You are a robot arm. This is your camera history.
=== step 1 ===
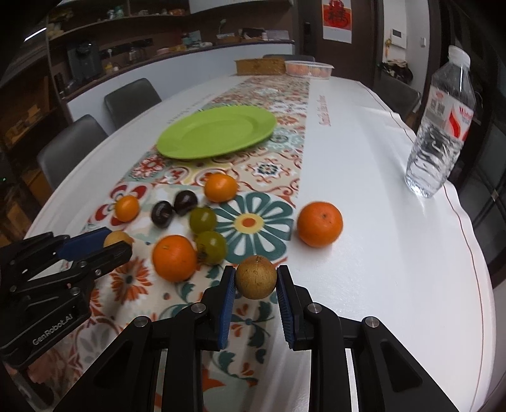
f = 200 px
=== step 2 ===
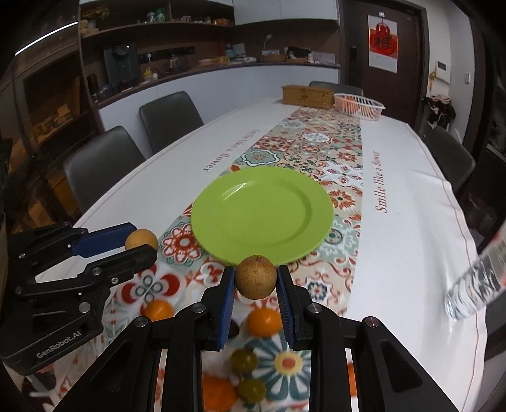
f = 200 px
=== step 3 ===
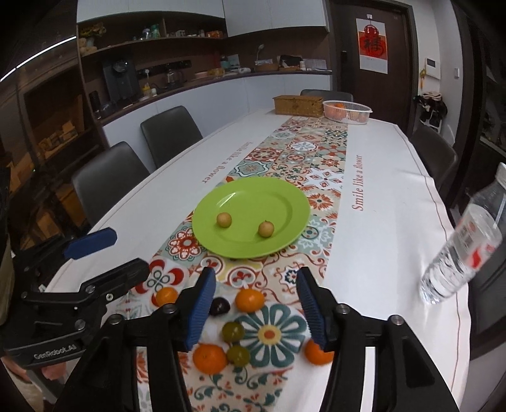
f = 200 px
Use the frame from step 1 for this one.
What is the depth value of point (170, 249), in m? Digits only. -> 0.140
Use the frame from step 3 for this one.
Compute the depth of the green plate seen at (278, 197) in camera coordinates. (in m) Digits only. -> 0.392
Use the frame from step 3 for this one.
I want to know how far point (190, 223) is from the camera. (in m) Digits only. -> 0.382
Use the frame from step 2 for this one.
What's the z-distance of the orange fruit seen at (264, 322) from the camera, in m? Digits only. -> 0.169
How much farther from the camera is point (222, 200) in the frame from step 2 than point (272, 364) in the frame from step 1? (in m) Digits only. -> 0.220
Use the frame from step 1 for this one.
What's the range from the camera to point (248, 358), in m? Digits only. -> 0.113
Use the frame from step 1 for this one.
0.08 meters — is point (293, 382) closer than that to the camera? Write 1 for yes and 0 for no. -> 0
